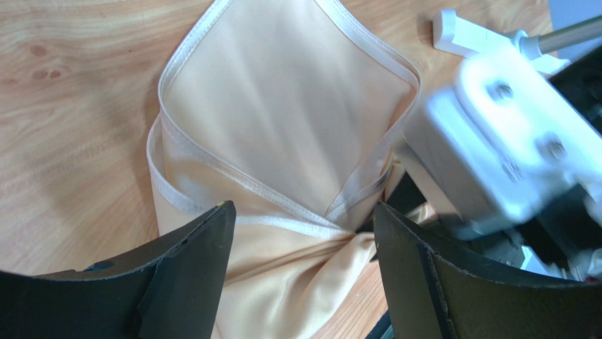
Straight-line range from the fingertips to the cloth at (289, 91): 0.103 meters.
